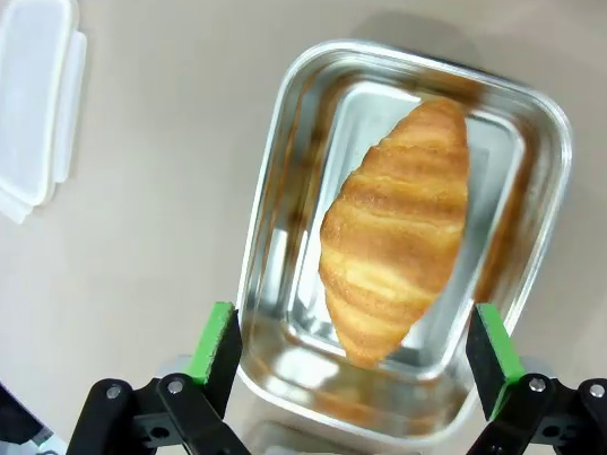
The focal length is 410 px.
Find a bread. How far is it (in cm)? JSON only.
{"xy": [392, 229], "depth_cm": 16.4}
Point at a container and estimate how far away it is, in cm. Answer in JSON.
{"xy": [347, 90], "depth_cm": 20.1}
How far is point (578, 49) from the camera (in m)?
0.182
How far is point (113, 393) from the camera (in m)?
0.076
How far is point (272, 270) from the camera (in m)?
0.210
